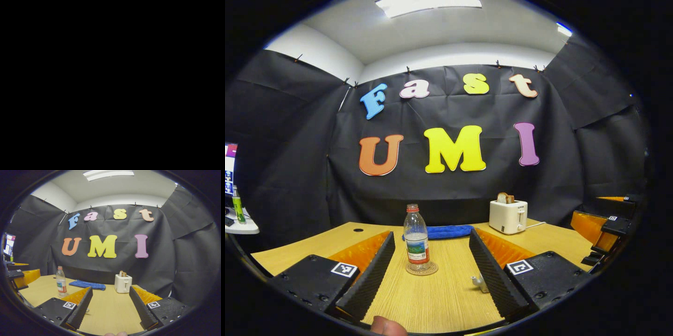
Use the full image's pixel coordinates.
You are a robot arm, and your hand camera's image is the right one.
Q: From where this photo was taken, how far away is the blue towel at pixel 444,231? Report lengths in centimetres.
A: The blue towel at pixel 444,231 sits about 60.5 centimetres away.
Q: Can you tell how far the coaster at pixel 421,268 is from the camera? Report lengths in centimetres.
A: About 29.5 centimetres.
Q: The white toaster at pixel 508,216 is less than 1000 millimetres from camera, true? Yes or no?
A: Yes.
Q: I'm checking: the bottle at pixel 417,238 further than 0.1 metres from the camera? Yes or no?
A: Yes.
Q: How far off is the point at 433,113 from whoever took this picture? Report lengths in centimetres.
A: Somewhere near 88.0 centimetres.
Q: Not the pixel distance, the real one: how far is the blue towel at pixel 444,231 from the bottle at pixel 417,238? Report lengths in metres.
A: 0.329 metres
